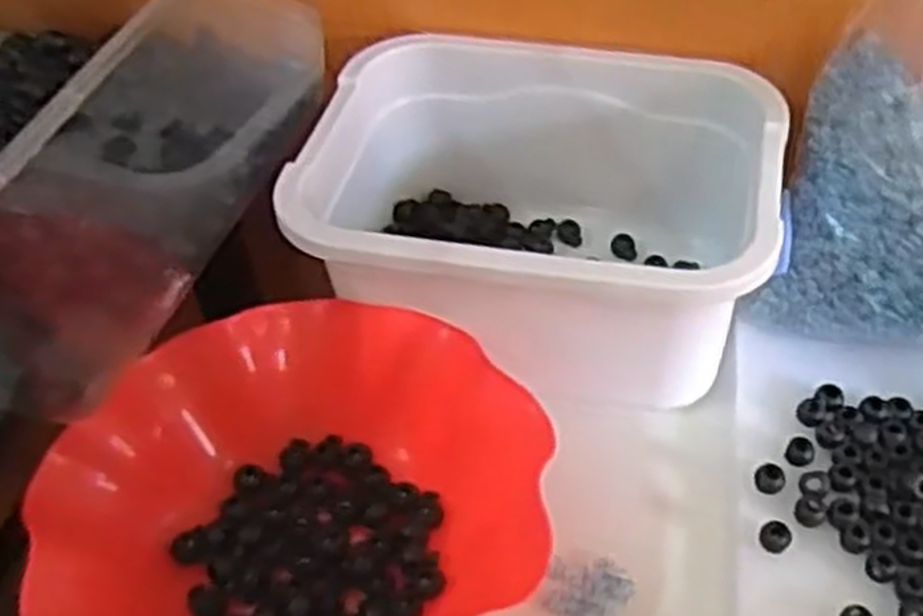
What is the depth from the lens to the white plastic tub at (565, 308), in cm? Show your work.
Edges: (275, 222), (781, 222)
True span parallel to the image plane ≈ 28.0 cm
Span in pixels = 781 − 275 = 506 px
Focal length ≈ 1030 px
Depth = focal length × true span ÷ span in pixels = 1030 × 28.0 ÷ 506 = 57.0 cm
